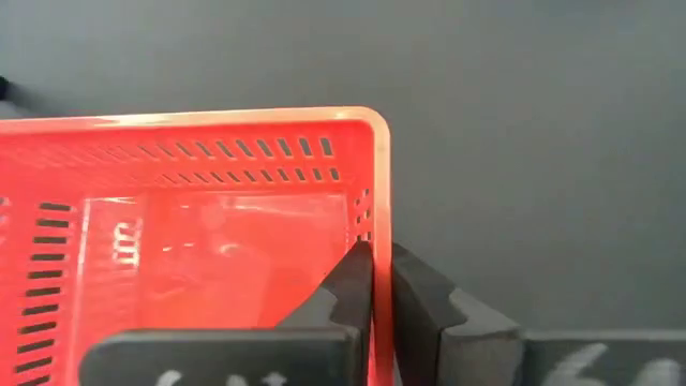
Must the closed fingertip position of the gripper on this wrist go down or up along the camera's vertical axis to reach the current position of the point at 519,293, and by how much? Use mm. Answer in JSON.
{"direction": "down", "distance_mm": 26}

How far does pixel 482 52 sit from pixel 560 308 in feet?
0.43

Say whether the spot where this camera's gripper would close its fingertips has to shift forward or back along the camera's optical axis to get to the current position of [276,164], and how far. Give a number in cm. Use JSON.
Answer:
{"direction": "forward", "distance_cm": 2.6}

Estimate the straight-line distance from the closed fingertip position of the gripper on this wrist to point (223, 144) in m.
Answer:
0.06

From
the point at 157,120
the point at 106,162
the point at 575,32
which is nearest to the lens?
the point at 157,120

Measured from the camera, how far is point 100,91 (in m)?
0.17

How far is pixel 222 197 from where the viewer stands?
16.2 cm

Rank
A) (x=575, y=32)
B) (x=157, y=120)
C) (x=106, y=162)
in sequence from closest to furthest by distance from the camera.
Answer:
1. (x=157, y=120)
2. (x=106, y=162)
3. (x=575, y=32)

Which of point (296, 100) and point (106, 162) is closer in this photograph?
point (106, 162)

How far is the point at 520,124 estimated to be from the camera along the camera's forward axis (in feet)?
0.56

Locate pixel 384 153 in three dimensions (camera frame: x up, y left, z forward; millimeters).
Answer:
(11, -10, 94)

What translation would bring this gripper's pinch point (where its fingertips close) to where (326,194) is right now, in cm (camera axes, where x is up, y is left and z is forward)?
(2.0, 1.9, 5.3)

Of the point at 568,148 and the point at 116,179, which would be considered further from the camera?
the point at 568,148

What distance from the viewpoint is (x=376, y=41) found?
17.7cm

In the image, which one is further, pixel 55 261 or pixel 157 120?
pixel 55 261

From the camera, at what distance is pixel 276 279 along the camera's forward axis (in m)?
0.16

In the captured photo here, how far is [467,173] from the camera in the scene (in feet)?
0.55

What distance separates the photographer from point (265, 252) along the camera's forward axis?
15.9 centimetres

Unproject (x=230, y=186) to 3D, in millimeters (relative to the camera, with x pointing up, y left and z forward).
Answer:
(5, 52, 156)

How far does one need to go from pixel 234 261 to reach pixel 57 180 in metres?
0.08

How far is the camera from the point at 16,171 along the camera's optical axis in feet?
0.42

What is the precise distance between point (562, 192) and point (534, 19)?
3.60 inches

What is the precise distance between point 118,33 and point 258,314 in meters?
0.16

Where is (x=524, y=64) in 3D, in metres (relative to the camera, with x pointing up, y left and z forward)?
(0.067, -0.091, 0.176)

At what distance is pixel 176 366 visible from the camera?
35 millimetres

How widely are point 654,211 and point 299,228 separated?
0.563ft

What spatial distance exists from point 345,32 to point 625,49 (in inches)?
5.72
